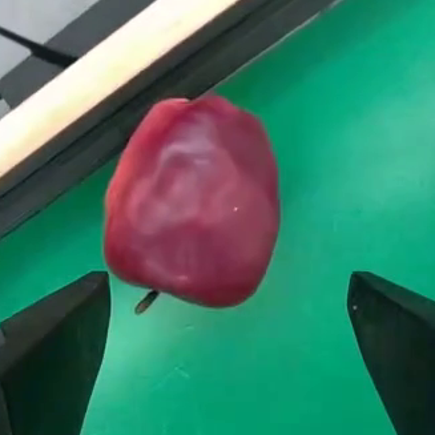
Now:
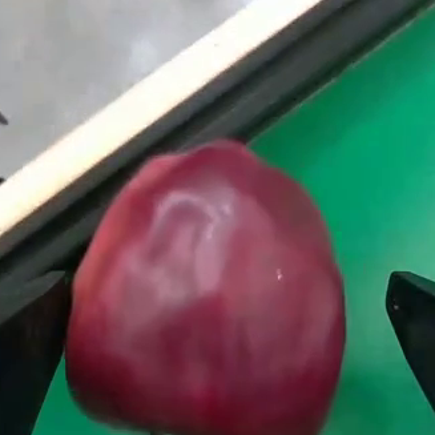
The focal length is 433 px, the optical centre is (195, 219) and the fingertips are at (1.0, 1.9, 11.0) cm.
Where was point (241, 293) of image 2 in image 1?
[211, 220]
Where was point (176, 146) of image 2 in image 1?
[170, 85]
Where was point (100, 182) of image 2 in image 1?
[115, 111]
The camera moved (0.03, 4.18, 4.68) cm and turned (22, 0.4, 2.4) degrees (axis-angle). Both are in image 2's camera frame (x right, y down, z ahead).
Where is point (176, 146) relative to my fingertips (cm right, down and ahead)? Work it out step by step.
Same point in image 1: (170, 85)
Lens distortion: small
Without the rotation = (170, 85) rotated by (-22, -0.4, -2.4) degrees = (166, 256)
Parallax in y = 256 − 146 = 110 px
Pixels from centre = 256 − 219 = 37 px
Depth = (focal length × move down − pixels from centre × move ahead) / parallax = (433 × 4.18 − 37 × 4.68) / 110 = (1809.94 − 173.16) / 110 = 1636.78 / 110 = 14.9 cm
Right of the camera = (x − centre x) × depth / focal length = (176 − 195) × 14.9 / 433 = -0.7 cm
Down from the camera = (y − centre y) × depth / focal length = (146 − 219) × 14.9 / 433 = -2.5 cm
Offset = (right, down, depth) − fingertips = (-0.7, -2.5, 14.9) − (1.0, 1.9, 11.0) = (-1.7, -4.4, 3.9) cm
Between the fingers? no
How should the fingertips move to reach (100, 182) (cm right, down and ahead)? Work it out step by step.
Same point in image 1: (115, 111)
Lens distortion: small
Without the rotation = (115, 111) rotated by (-22, -0.4, -2.4) degrees = (112, 283)
Parallax in y = 283 − 182 = 101 px
Pixels from centre = 283 − 219 = 64 px
Depth = (focal length × move down − pixels from centre × move ahead) / parallax = (433 × 4.18 − 64 × 4.68) / 101 = (1809.94 − 299.52) / 101 = 1510.42 / 101 = 15.0 cm
Right of the camera = (x − centre x) × depth / focal length = (100 − 195) × 15.0 / 433 = -3.3 cm
Down from the camera = (y − centre y) × depth / focal length = (182 − 219) × 15.0 / 433 = -1.3 cm
Offset = (right, down, depth) − fingertips = (-3.3, -1.3, 15.0) − (1.0, 1.9, 11.0) = (-4.3, -3.2, 4.0) cm
Between the fingers? no
